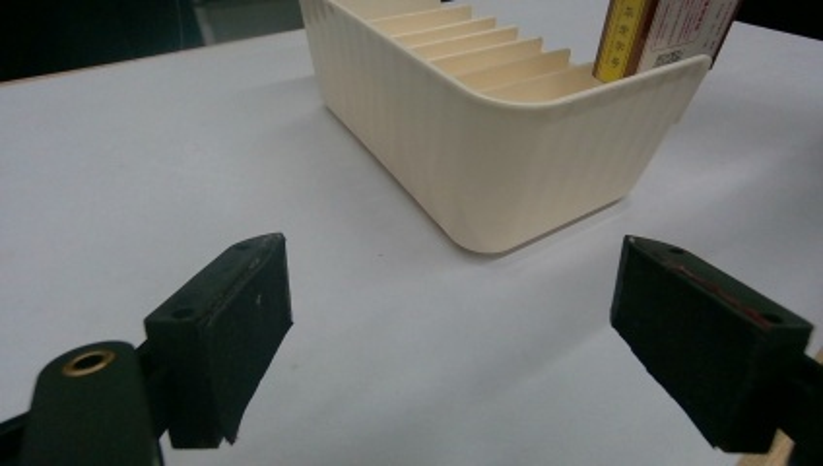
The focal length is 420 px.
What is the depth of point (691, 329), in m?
0.08
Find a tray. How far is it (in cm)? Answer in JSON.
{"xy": [503, 166], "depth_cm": 24.0}
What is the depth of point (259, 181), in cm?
35.4
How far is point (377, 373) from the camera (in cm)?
23.4
